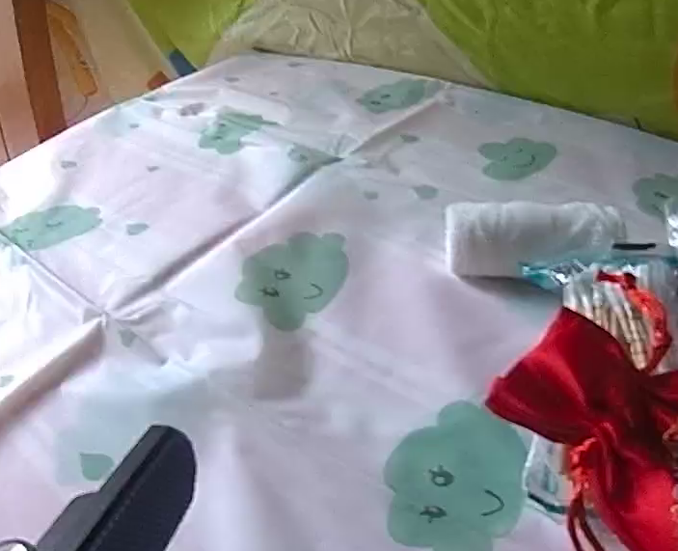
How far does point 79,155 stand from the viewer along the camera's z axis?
0.369 m

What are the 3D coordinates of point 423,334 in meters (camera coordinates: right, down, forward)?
(0.033, 0.023, 0.229)

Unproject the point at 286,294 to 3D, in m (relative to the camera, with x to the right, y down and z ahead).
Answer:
(-0.022, 0.008, 0.249)

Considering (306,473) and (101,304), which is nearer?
(306,473)

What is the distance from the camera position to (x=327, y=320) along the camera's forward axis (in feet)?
0.778

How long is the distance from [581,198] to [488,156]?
67mm

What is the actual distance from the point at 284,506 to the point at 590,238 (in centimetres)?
16.0

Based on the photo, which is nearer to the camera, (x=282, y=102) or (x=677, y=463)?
(x=677, y=463)

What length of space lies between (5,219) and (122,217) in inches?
3.22

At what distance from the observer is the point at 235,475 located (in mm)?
180

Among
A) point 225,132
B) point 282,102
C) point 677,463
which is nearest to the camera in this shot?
point 677,463

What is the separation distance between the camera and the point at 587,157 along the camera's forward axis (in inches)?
13.84

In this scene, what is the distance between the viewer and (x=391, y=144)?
364 mm

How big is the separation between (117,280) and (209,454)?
0.110 meters

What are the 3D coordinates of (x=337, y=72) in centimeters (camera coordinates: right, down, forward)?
(-0.5, -16.8, 47.2)

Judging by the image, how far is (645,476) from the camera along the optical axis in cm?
13.0

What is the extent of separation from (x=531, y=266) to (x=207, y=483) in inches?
5.73

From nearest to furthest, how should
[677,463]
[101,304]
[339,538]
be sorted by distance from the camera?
[677,463] → [339,538] → [101,304]

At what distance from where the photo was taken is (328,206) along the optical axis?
30.4 centimetres

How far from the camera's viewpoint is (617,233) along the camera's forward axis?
22.6cm

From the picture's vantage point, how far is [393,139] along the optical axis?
0.370m

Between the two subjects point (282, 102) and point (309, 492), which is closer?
point (309, 492)

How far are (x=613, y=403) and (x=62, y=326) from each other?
0.215 metres
